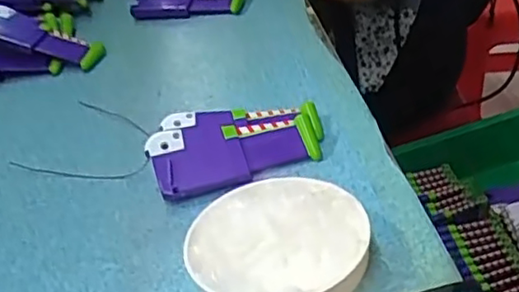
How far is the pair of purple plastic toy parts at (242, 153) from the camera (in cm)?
47.3
